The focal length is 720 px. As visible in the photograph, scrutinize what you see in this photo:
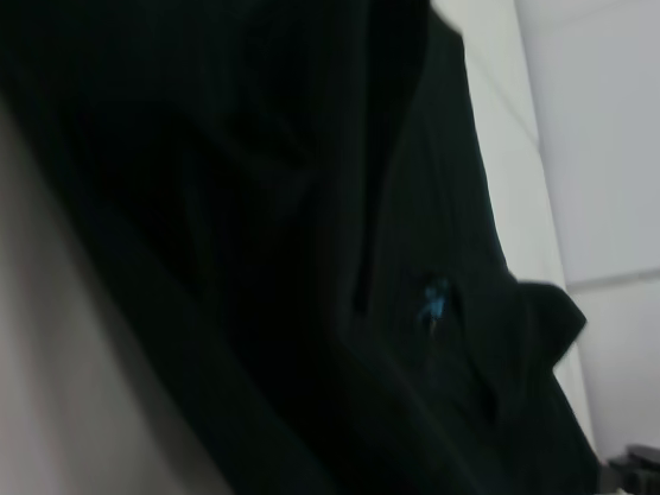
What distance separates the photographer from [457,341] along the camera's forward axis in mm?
444

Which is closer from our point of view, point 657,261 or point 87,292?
point 87,292

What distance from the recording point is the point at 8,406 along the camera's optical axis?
6.16 inches

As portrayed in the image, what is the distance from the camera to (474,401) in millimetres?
451

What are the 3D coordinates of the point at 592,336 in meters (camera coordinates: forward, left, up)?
(0.886, -0.319, -0.108)

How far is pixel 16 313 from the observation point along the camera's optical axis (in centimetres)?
16.3

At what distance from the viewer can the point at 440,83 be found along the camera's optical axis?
1.756 feet

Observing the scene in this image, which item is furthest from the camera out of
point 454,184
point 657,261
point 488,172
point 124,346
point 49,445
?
point 657,261

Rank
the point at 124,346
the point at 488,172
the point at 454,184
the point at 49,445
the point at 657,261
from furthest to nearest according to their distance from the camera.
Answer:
the point at 657,261 > the point at 488,172 > the point at 454,184 > the point at 124,346 > the point at 49,445

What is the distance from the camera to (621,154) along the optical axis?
908mm

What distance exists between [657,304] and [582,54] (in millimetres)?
338

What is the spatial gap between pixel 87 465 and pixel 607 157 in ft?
2.83

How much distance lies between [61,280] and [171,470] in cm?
6.1

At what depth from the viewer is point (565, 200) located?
93.1 cm

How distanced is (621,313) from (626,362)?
5.8cm

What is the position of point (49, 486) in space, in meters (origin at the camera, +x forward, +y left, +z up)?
(0.161, 0.062, -0.053)

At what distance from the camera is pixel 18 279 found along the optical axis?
0.544ft

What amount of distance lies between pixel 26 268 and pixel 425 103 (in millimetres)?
366

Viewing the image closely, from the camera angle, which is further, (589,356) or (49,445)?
(589,356)

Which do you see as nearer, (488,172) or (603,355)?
(488,172)

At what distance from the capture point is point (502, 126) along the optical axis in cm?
77.0

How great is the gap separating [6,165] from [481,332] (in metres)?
0.36

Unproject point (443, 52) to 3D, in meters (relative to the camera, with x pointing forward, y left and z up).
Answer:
(0.562, -0.088, 0.151)
